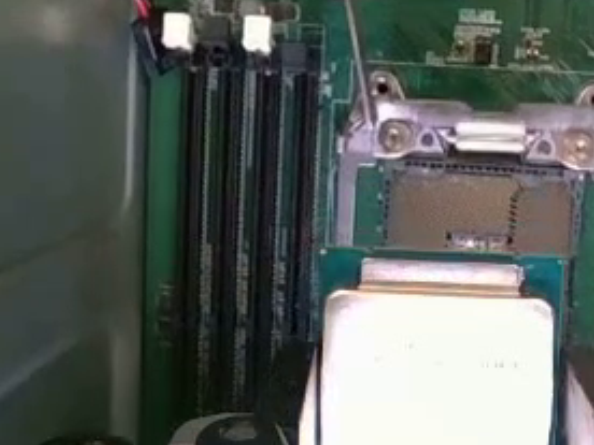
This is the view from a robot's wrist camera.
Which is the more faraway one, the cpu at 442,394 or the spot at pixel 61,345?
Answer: The spot at pixel 61,345
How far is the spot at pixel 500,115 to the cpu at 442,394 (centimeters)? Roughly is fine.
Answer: 9 cm
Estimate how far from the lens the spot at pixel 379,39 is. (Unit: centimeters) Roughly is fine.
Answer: 22 cm
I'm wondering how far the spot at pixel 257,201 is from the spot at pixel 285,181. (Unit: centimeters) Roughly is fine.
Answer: 1 cm
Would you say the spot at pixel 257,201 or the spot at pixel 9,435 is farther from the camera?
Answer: The spot at pixel 257,201
